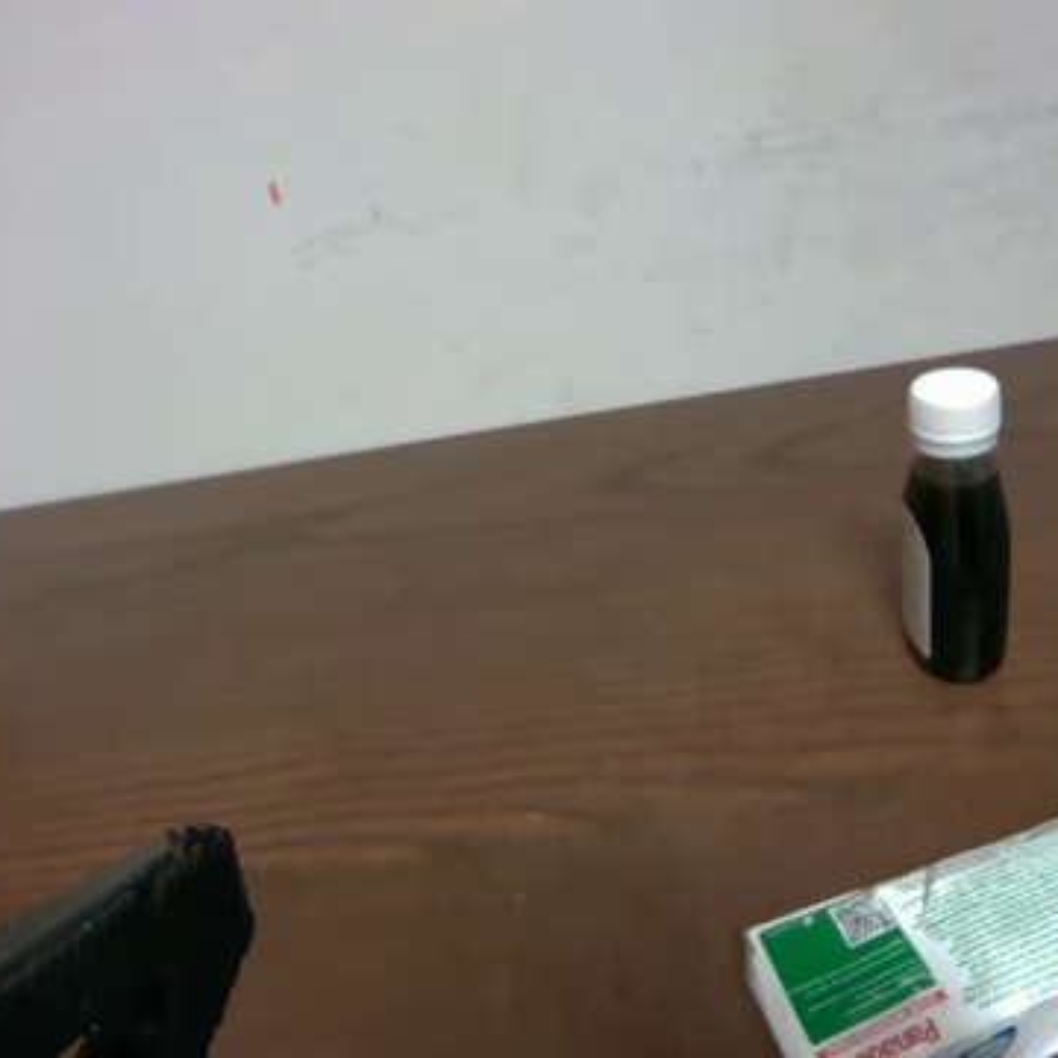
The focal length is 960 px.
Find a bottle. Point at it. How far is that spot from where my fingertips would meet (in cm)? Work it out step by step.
Where the fingertips would meet: at (663, 869), depth ≈ 9.5 cm
Bottle: at (956, 545), depth ≈ 33.0 cm
Forward = object depth - fingertip depth = 33.0 - 9.5 = 23.5 cm
Right of the fingertips ≈ 9.9 cm
Down from the fingertips ≈ -2.9 cm
Straight-line distance = sqrt(forward^2 + right^2 + down^2) = sqrt(23.5^2 + 9.9^2 + (-2.9)^2) = 25.7 cm
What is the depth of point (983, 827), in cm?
30.2
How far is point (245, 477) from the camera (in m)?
0.62
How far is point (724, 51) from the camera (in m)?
0.51
